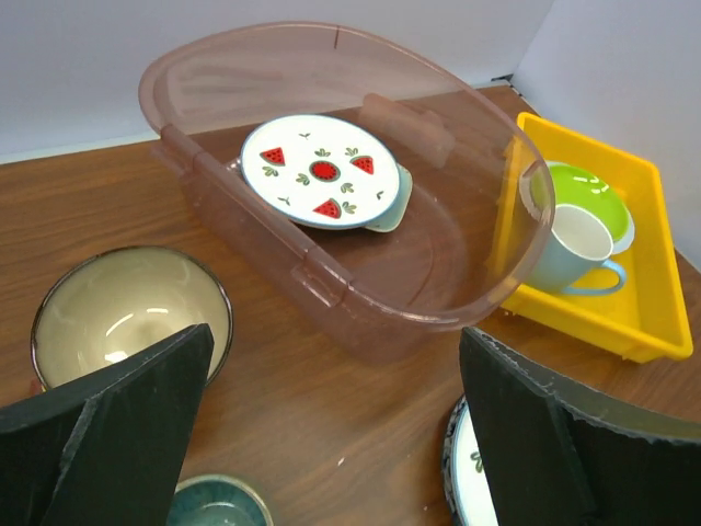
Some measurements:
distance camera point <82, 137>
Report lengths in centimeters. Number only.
55.9

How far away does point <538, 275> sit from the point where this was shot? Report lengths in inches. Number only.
20.6

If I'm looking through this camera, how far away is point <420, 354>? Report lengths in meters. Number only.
0.480

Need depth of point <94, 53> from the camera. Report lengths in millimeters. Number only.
493

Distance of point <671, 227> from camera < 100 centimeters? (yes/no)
Yes.

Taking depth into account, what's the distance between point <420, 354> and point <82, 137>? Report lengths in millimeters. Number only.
517

